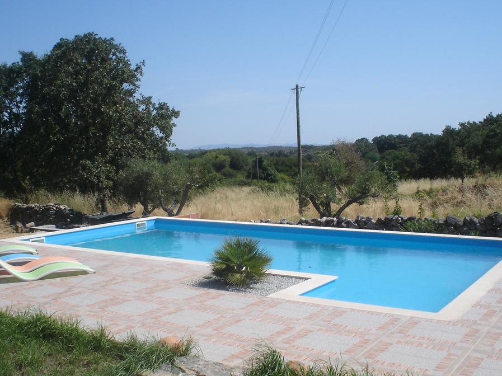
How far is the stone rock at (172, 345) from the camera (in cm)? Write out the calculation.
Endpoints: (161, 339), (182, 352)
True size ≈ 21.2 cm
Size in pixels = √((182 - 161)² + (352 - 339)²) = 25 px
Focal length ≈ 520 px
Distance = focal length · true size / size in pixels = 520 · 21.2 / 25 = 441.0 cm
